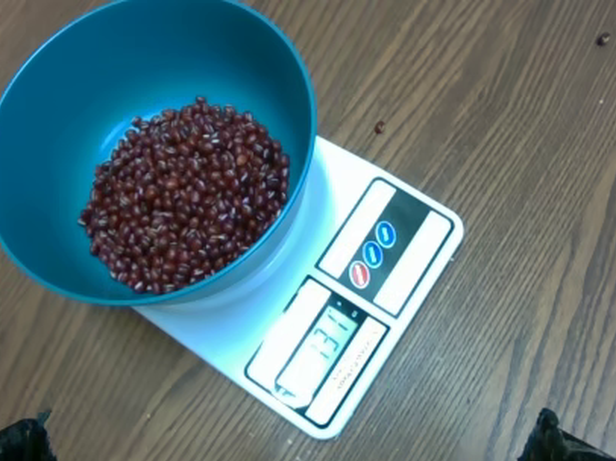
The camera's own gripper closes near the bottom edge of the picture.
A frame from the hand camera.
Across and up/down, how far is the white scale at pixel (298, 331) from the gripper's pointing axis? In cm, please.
0.2 cm to the right; 7.9 cm down
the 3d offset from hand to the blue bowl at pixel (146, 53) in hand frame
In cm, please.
8.6 cm to the left; 6.2 cm up; 23.9 cm forward
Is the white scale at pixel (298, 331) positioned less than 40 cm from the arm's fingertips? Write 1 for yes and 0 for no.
1
